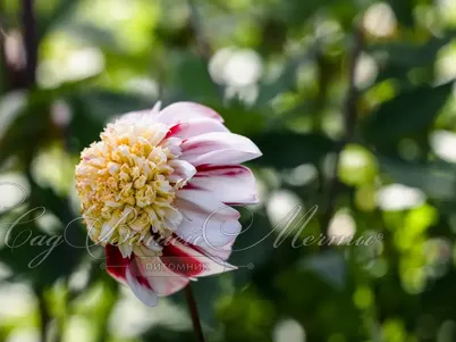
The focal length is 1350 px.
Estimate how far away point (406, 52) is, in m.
0.653
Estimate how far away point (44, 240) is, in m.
0.636
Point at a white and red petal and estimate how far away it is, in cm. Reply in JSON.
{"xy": [218, 149], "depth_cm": 48.7}
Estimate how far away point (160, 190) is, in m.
0.483
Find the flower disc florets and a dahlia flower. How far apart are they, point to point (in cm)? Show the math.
Flower disc florets: pixel (128, 184), depth ≈ 48.6 cm
Dahlia flower: pixel (165, 195), depth ≈ 48.4 cm
Difference in the image plane ≈ 1.4 cm
Depth difference = 48.6 − 48.4 = 0.2 cm
Distance = √(difference in the image plane² + depth difference²) = √(1.4² + 0.2²) = 1.4 cm
